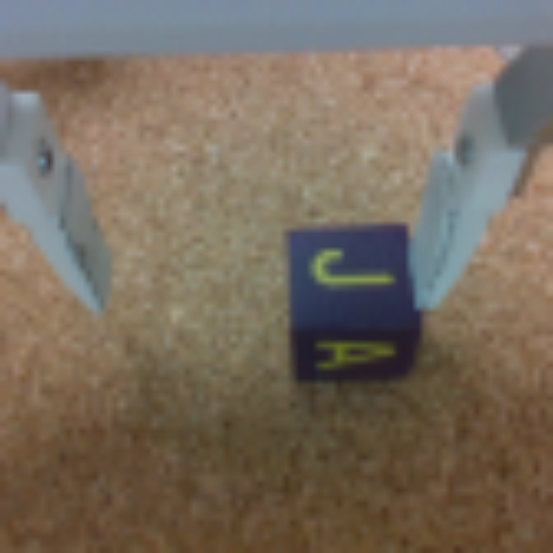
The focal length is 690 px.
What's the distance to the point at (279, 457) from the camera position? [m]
0.195 m.

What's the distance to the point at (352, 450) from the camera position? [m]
0.196 m.

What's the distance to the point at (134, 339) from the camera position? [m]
0.218 m.

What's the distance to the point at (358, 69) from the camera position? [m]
0.283 m.

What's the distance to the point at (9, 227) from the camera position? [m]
0.244 m.

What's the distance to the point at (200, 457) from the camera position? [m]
0.196 m.

